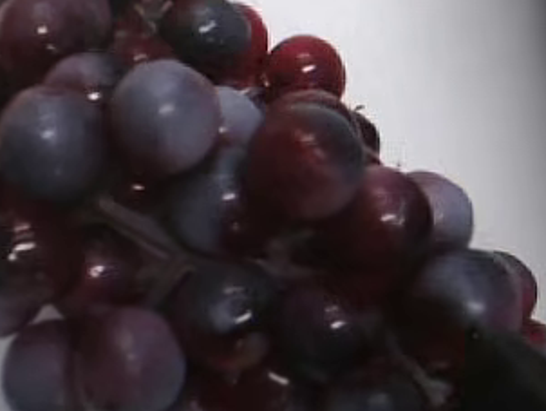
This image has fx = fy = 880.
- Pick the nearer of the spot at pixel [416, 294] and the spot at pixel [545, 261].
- The spot at pixel [416, 294].
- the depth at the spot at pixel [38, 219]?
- 143 millimetres.
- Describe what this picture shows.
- It shows a close-up of a bunch of dark red and purple grapes with stems against a pale background.
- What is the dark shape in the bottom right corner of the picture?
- A dark, blurry, pointed shape
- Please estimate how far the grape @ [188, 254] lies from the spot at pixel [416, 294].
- 37 millimetres.
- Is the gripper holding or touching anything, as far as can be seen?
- It isn't clear from the picture whether the gripper is holding or touching anything.
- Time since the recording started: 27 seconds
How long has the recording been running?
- 27 seconds
